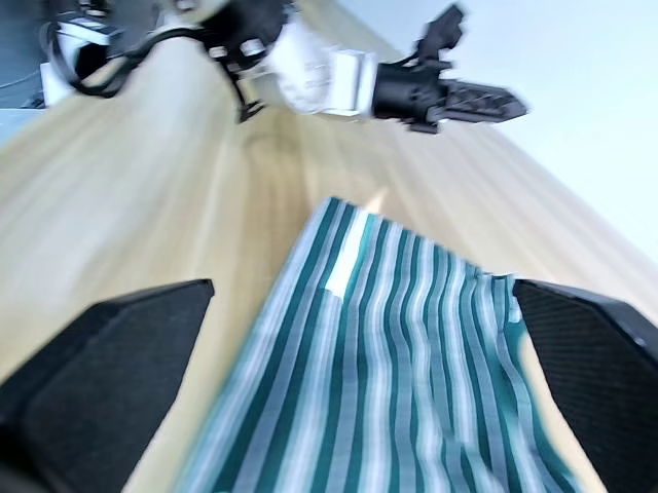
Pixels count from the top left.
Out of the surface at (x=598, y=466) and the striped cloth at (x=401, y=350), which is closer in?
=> surface at (x=598, y=466)
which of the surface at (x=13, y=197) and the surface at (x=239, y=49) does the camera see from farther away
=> surface at (x=239, y=49)
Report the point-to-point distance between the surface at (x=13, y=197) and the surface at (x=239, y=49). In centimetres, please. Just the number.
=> 18.8
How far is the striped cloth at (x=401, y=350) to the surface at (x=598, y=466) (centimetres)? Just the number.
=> 15.6
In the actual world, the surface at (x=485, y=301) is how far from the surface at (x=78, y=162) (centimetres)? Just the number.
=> 35.8
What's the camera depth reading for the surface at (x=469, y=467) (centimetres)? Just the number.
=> 17.8
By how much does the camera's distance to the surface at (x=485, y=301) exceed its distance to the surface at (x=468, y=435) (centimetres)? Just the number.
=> 10.3
